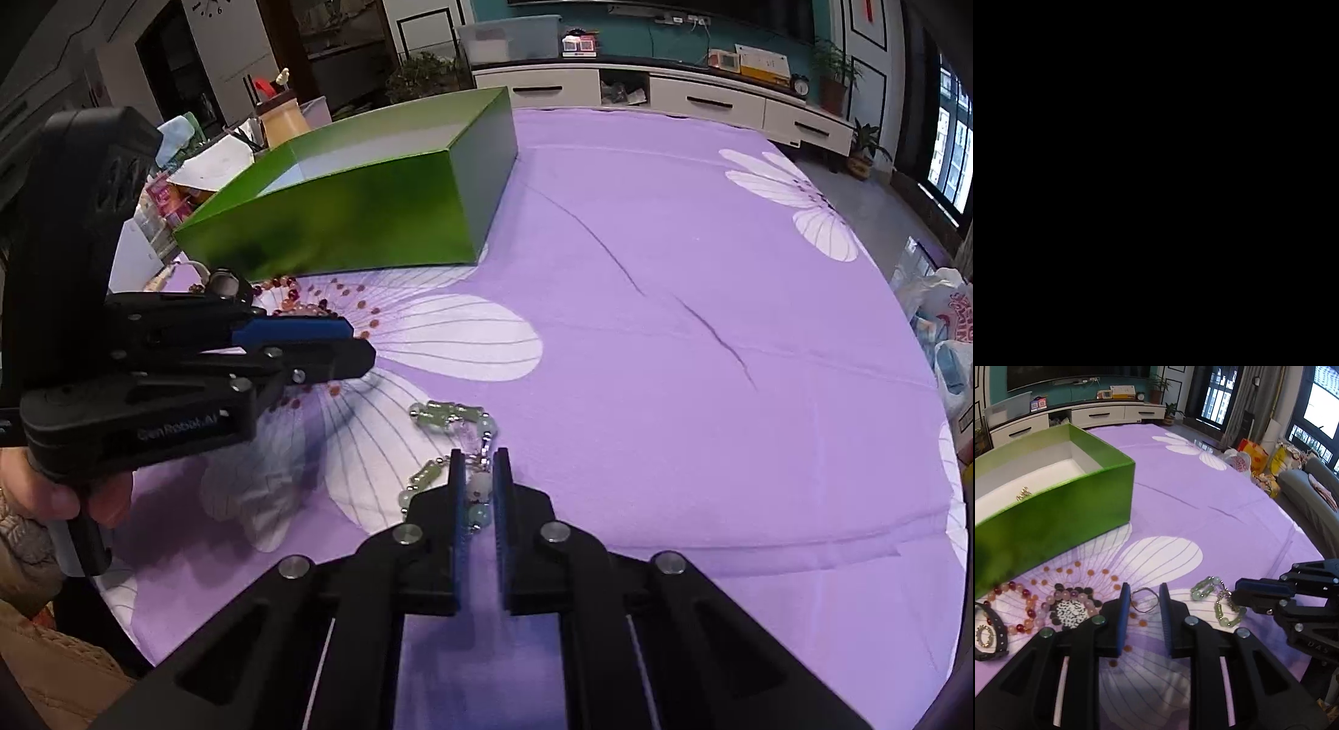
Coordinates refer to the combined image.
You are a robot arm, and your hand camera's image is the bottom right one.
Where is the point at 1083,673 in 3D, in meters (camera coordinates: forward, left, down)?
(0.044, 0.025, 0.045)

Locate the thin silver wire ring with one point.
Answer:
[1144,603]

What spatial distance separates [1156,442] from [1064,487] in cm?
35.0

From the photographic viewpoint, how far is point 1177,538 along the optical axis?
0.620 feet

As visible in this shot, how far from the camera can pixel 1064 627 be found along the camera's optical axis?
0.369 feet

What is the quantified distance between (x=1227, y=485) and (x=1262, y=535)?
0.410 ft

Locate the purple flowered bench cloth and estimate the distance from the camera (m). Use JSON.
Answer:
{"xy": [1200, 506], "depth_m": 0.233}

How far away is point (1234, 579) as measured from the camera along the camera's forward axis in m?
0.171

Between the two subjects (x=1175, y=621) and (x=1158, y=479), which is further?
(x=1158, y=479)

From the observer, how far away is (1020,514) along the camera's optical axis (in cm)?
9.0

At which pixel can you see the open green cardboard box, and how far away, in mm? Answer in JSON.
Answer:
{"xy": [1037, 523], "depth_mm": 106}

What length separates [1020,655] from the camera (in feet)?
0.143

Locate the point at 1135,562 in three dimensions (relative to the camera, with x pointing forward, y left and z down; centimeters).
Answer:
(16.2, 2.0, 1.4)

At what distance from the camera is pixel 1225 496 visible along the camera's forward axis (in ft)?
0.877

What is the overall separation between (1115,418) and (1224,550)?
197.7 centimetres

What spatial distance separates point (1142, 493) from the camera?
0.228m

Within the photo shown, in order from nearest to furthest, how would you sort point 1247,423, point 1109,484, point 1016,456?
point 1109,484 → point 1016,456 → point 1247,423

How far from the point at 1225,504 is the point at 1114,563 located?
0.636ft

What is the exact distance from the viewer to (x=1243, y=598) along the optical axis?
5.32 inches

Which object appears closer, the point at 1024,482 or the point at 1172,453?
the point at 1024,482
